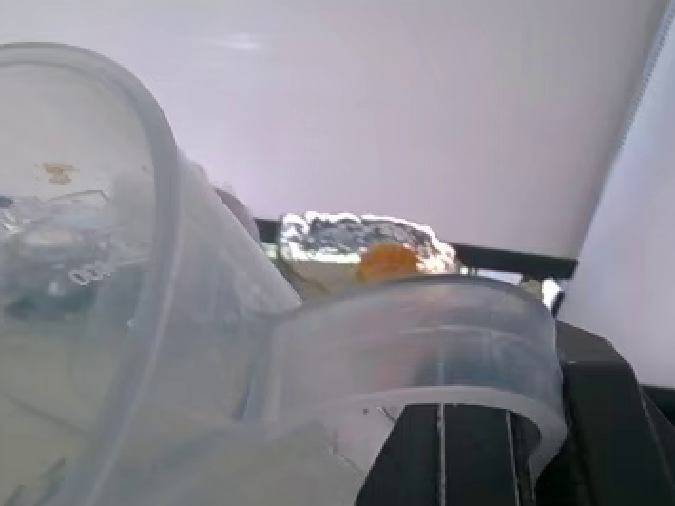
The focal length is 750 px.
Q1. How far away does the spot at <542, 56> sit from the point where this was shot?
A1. ~0.807 m.

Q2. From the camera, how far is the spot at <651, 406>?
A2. ~0.070 m.

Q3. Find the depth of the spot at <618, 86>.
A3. ~0.828 m.

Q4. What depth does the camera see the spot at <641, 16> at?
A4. ~0.803 m.

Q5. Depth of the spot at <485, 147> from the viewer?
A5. ~0.833 m.

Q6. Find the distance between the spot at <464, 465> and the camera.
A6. ~0.065 m.

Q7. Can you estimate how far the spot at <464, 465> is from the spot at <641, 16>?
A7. ~0.852 m.

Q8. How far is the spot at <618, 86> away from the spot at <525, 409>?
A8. ~0.840 m.

